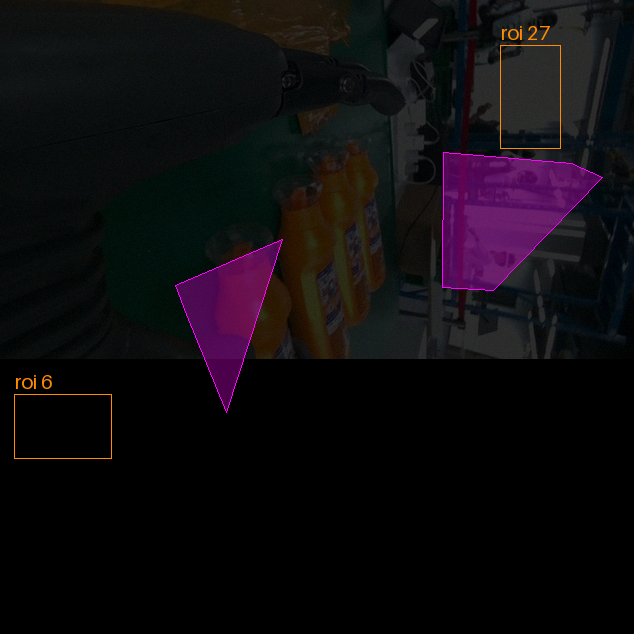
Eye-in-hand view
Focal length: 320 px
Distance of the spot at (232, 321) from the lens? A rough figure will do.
12 inches from the camera.
